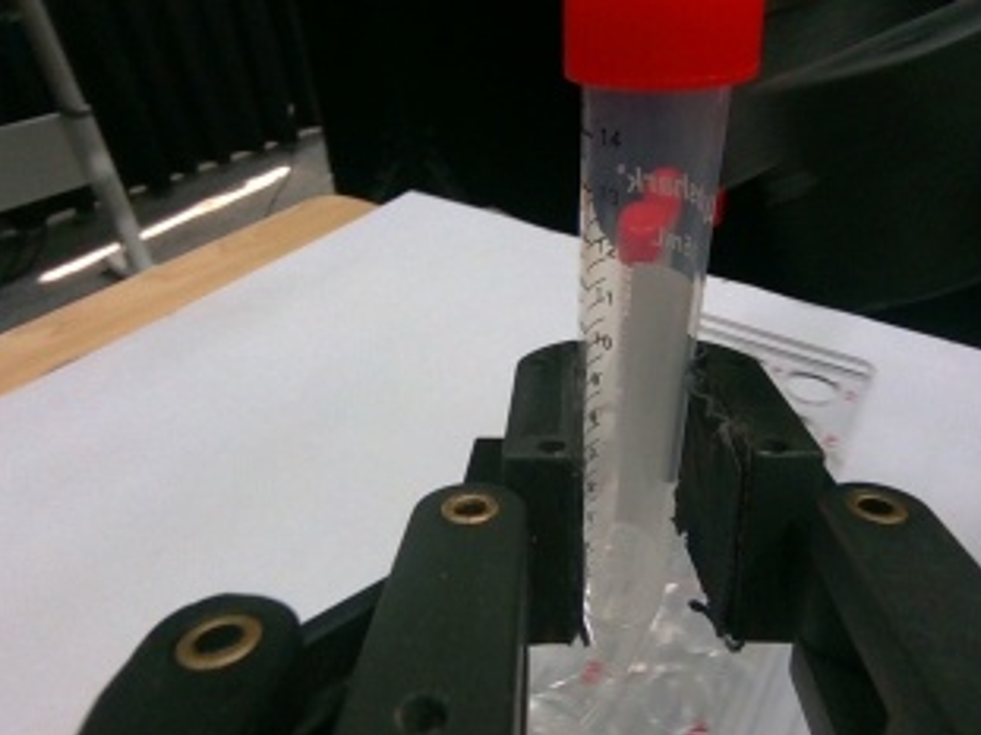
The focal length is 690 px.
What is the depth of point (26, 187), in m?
1.421
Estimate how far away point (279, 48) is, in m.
2.153
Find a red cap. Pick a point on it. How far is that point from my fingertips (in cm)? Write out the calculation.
Where the fingertips would meet: pixel (626, 425), depth ≈ 11.4 cm
Red cap: pixel (638, 42), depth ≈ 6.2 cm
Ahead = object depth - fingertip depth = 6.2 - 11.4 = -5.2 cm
Right of the fingertips ≈ -0.3 cm
Down from the fingertips ≈ -3.8 cm
Straight-line distance = √(ahead² + right² + down²) = √((-5.2)² + (-0.3)² + (-3.8)²) = 6.4 cm
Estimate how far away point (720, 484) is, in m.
0.076
